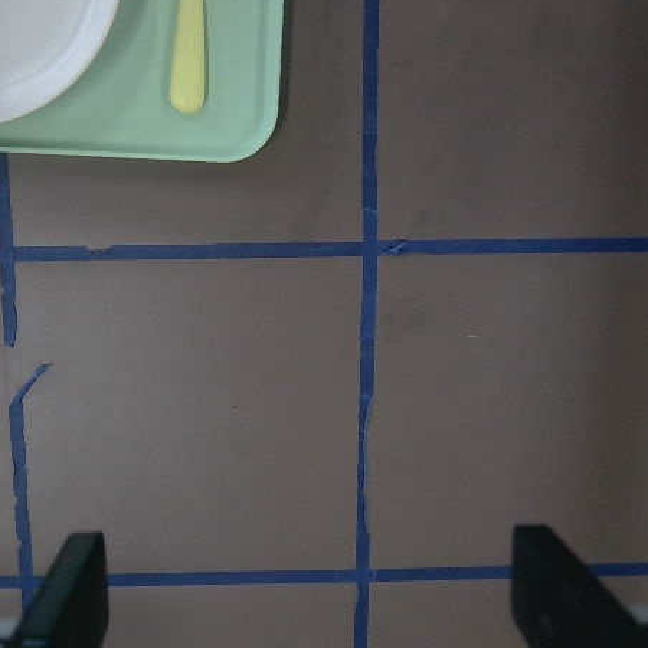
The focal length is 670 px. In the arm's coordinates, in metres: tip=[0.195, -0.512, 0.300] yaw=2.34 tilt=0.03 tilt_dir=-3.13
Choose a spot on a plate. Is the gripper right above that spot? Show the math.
Plate: pixel (36, 13)
Where the gripper would land: (267, 351)
Offset right in the image ≈ -0.142 m
Offset up in the image ≈ 0.223 m
Image right, in the arm's axes = (cos(yaw), sin(yaw)) = (cos(2.34), sin(2.34)) = (-0.696, 0.718)
Image up, in the arm's axes = (-sin(yaw), cos(yaw)) = (-0.718, -0.696)
Move = offset right * image right + offset up * image up = -0.142 * (-0.696, 0.718) + 0.223 * (-0.718, -0.696) = (-0.061, -0.257) m
Goal = tip + move = (0.195, -0.512) + (-0.061, -0.257) = (0.134, -0.769) m
Length of the move = sqrt((-0.061)^2 + (-0.257)^2) = 0.264 m
Lined up (within 0.02 m)? 0.264 >= 0.02, so no
